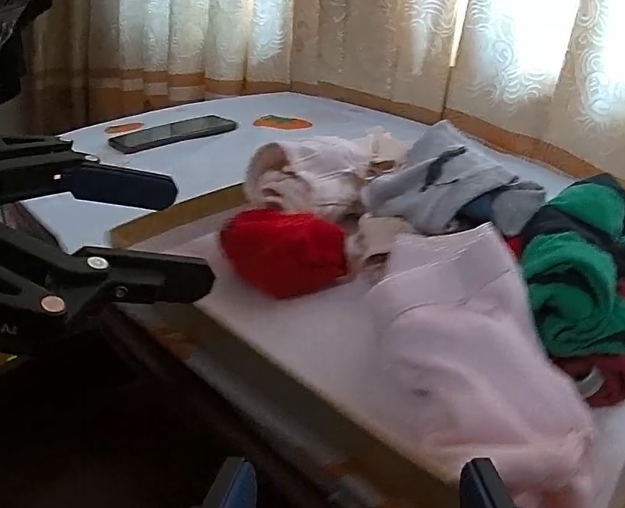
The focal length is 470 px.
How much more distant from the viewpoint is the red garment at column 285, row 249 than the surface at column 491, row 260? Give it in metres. 0.063 metres.
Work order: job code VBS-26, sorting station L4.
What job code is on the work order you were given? VBS-26
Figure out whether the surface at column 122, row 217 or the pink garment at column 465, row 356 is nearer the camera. The pink garment at column 465, row 356.
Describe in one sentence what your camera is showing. Black gripper fingers are beside a shallow tray of folded and bundled clothes in pink, red, grey and green, on a white table with a phone, in front of patterned curtains.
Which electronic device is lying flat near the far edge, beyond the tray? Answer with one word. Phone
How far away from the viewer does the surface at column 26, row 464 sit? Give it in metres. 0.311 metres.
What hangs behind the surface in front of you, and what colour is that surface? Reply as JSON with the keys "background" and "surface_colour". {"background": "curtains", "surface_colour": "white"}
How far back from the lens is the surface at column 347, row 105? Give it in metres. 0.788 metres.
